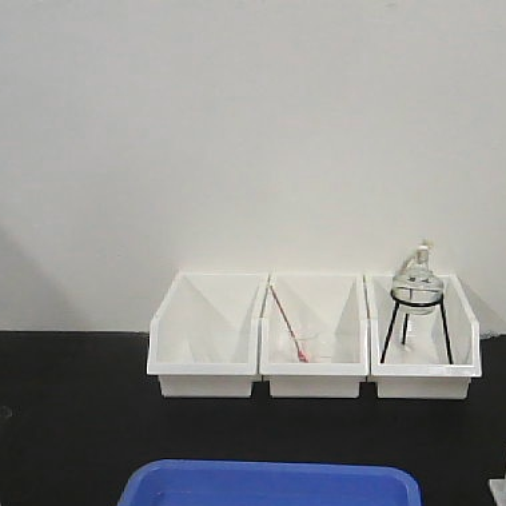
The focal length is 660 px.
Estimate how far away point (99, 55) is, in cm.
97.6
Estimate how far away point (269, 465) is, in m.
0.776
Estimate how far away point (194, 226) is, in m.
1.072
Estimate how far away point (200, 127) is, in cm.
101.1
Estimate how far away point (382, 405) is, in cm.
95.1
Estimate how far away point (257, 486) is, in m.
0.774
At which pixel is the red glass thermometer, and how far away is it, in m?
(302, 355), 1.039 m
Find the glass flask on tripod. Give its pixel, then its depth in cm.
(418, 289), 100.5 cm
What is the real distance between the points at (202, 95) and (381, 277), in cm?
40.1
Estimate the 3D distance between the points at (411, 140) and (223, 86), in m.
0.297
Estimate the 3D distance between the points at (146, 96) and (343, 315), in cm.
46.7
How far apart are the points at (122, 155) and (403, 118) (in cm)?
44.3
